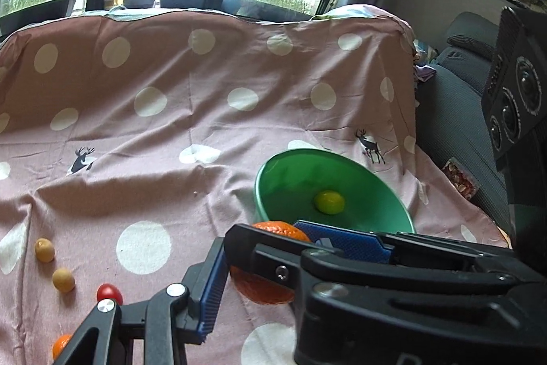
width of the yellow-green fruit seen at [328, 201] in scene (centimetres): 4.6
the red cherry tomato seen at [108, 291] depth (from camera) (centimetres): 17.0
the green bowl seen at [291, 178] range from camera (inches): 13.5
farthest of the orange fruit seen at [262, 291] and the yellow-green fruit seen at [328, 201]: yellow-green fruit
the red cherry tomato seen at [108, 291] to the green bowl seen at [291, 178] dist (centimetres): 26.9
